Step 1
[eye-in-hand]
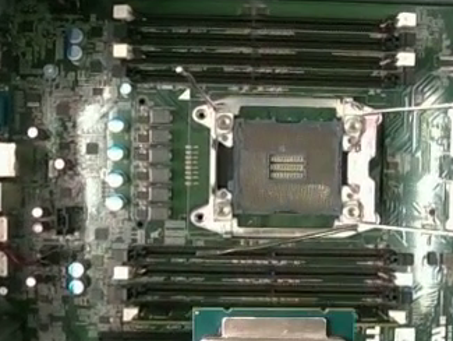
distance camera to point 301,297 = 30 cm
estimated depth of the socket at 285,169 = 30 cm
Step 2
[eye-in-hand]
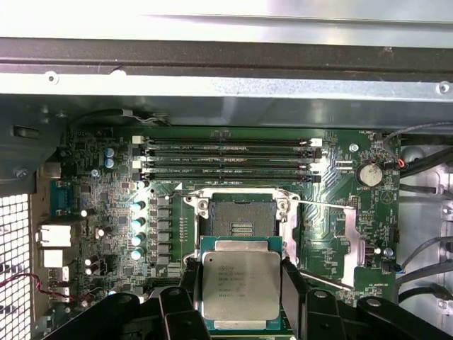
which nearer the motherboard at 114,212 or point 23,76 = point 23,76
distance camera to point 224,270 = 15 cm
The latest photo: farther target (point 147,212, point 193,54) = point 147,212
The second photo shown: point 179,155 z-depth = 25 cm
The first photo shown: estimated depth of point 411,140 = 30 cm
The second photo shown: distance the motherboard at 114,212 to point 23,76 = 17 cm
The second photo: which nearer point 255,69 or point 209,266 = point 255,69
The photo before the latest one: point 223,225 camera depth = 30 cm
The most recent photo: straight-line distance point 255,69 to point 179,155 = 16 cm
